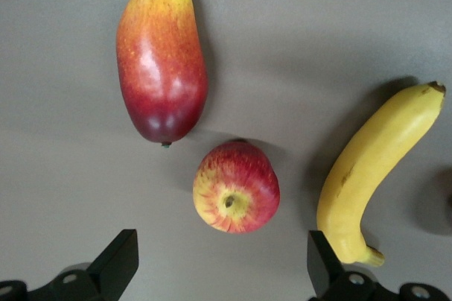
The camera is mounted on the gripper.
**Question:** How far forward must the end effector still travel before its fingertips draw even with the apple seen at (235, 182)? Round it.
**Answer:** Projected onto the approach axis, the distance from the fingertips to the apple seen at (235, 182) comes to 2 inches.

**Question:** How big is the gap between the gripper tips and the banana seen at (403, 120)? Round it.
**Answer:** From the end effector fingertips to the banana seen at (403, 120) it is 6 inches.

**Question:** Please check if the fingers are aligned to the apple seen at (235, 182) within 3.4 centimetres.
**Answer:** yes

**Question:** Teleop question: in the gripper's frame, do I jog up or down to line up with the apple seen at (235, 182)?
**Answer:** To aim directly at the apple seen at (235, 182), the end effector must shift, in its own frame, up.

